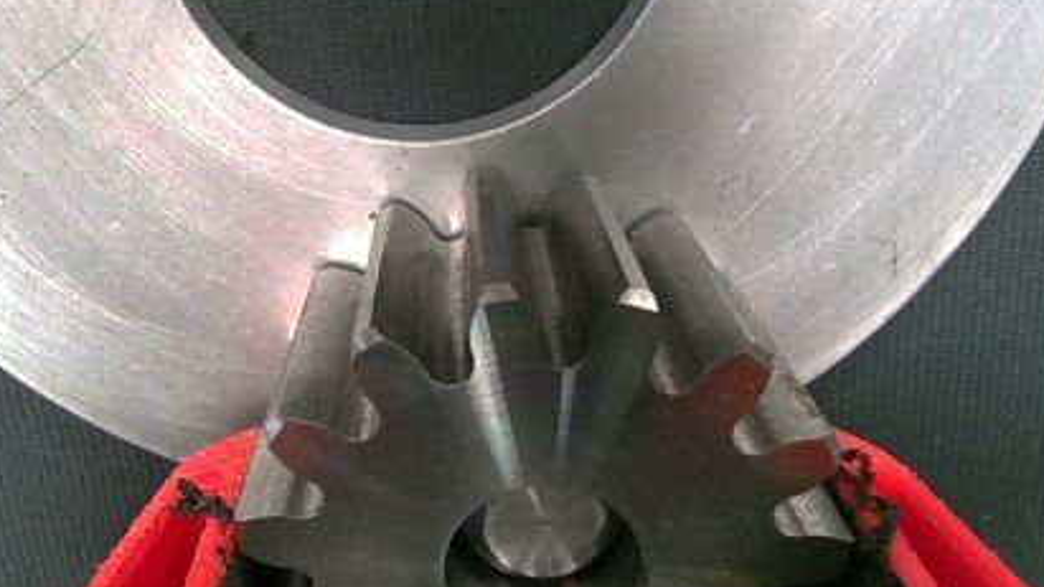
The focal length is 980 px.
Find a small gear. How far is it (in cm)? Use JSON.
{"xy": [544, 463], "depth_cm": 7.3}
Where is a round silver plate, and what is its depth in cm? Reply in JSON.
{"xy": [831, 72], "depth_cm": 9.5}
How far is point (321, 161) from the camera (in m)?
0.099
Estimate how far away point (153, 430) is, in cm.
10.9
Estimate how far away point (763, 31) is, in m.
0.093
